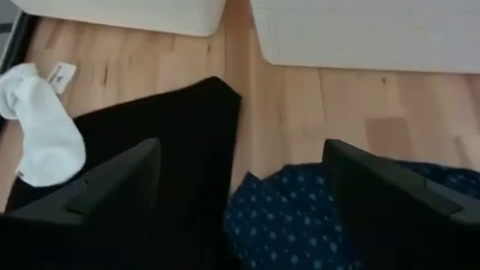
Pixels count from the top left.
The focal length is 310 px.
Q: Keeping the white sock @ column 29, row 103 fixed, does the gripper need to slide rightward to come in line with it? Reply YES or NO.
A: NO
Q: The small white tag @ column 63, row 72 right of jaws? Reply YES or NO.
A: NO
